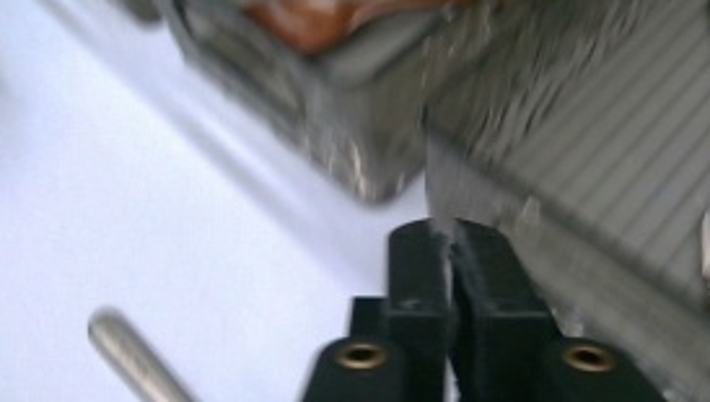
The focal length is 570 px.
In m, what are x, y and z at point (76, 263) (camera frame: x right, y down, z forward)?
(-0.120, 0.027, 0.248)

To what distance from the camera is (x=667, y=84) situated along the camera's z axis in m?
0.256

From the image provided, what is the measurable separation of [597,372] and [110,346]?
0.673 ft

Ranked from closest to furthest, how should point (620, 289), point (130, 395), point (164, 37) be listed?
point (620, 289) < point (130, 395) < point (164, 37)

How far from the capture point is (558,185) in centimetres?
23.5

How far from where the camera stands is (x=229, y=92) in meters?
0.282

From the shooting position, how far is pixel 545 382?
6.4 cm

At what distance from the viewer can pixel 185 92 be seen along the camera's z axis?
0.959 ft

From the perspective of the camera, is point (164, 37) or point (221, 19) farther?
point (164, 37)

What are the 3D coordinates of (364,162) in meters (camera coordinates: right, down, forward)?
(0.004, -0.015, 0.218)

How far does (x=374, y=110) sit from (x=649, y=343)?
0.112 meters

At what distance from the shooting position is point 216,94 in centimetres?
28.9

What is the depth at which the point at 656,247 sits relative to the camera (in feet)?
0.705

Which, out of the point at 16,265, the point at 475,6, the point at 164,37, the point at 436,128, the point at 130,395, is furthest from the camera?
the point at 164,37

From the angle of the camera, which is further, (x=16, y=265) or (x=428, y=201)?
(x=16, y=265)

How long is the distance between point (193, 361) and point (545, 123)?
18.1 cm

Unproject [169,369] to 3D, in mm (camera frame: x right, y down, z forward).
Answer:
(-70, 64, 215)

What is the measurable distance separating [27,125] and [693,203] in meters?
0.316

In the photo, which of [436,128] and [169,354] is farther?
[169,354]

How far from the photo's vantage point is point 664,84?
256 mm

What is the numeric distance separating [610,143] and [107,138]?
0.237 metres

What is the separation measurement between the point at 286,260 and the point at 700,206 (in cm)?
17.1

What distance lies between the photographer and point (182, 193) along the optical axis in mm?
259
